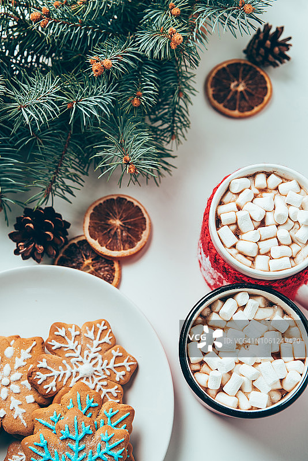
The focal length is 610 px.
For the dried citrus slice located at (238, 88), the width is 2.2 inches.
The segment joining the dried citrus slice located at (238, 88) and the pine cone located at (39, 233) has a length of 8.1 inches.
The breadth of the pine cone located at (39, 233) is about 1.8 inches.
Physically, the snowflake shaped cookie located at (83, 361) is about 2.9 inches in length.
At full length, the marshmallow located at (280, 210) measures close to 0.8 inches.
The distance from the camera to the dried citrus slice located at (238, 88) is 20.2 inches.
